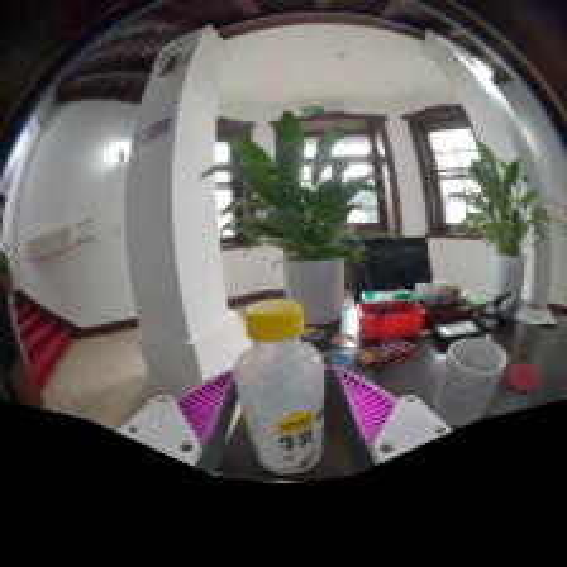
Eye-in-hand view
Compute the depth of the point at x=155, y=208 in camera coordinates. Roughly 97.7 cm.
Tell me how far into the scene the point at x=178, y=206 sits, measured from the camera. Roughly 100.3 cm.
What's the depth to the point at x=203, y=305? Roughly 123.9 cm.
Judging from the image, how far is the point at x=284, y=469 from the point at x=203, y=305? Roughly 119.5 cm.
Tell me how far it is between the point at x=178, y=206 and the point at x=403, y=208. Roughly 312.1 cm.
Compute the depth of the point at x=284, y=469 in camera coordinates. Roughly 14.3 cm.
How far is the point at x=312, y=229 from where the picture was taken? Roughly 49.7 cm.
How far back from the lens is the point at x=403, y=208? Roughly 289.5 cm.
